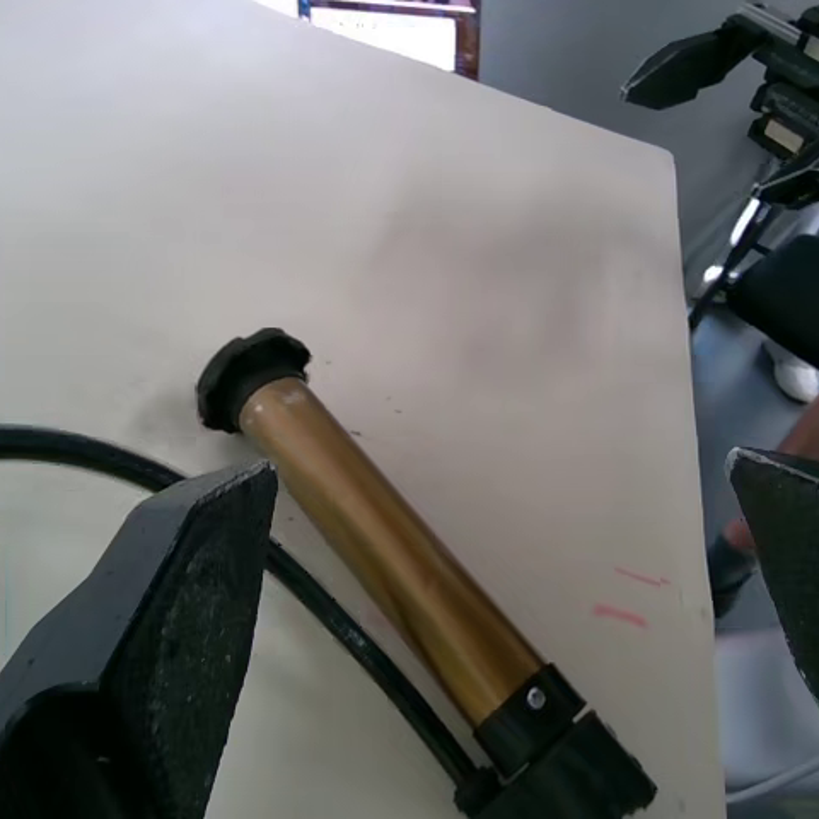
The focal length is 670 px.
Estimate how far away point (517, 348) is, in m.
0.339
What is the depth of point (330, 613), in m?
0.191
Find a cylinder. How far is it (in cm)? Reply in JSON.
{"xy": [459, 632], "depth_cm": 19.3}
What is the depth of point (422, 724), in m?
0.186
